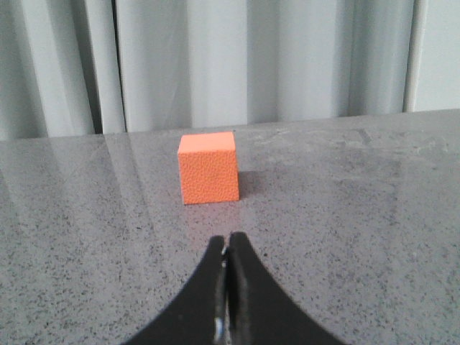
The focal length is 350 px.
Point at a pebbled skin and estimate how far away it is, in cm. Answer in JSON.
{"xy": [209, 167], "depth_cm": 36.2}
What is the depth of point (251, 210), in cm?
35.6
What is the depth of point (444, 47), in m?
0.62
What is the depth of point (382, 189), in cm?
38.1
